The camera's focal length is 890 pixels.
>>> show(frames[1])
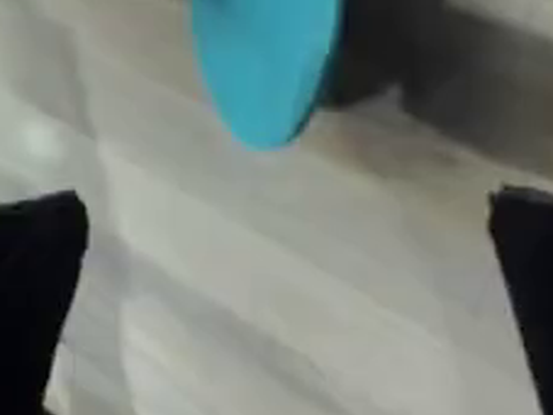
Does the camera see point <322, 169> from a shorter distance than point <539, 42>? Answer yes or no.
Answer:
no
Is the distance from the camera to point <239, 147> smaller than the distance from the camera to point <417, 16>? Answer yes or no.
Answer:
no
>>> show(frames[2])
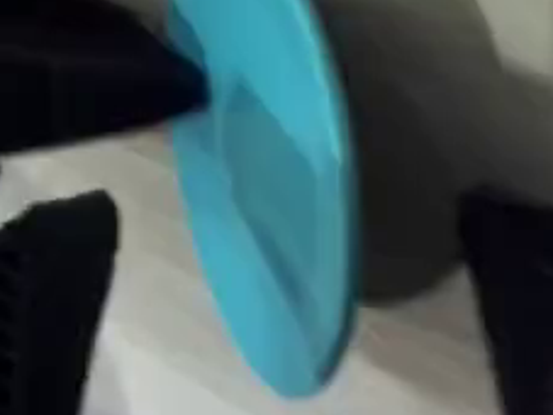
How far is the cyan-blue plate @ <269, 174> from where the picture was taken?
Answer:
around 210 mm
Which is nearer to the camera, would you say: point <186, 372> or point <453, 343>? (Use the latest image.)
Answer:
point <453, 343>
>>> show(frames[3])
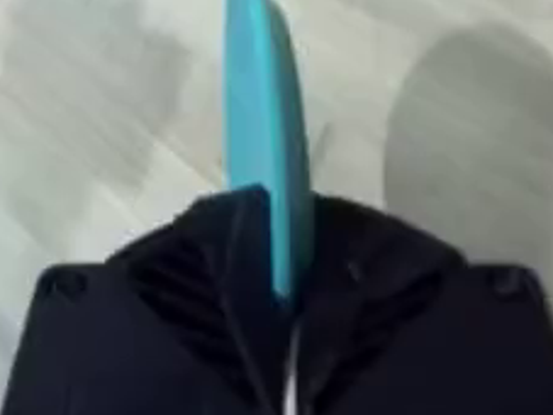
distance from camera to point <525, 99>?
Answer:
around 339 mm
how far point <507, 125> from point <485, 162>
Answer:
around 17 mm
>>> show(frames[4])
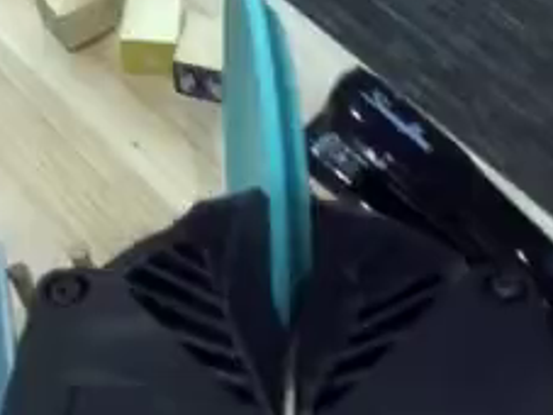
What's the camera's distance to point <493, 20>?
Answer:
around 1605 mm
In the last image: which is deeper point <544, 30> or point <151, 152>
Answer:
point <544, 30>
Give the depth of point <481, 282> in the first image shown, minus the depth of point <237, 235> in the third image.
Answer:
140 mm
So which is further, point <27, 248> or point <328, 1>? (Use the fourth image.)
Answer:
point <328, 1>
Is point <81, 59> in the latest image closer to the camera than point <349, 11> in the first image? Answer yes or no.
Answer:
no
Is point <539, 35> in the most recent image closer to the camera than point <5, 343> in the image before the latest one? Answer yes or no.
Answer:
no
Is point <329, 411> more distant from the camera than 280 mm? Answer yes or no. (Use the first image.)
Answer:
yes
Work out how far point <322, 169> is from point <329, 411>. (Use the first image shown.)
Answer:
around 110 mm
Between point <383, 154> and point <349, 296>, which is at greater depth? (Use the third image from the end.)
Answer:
point <383, 154>
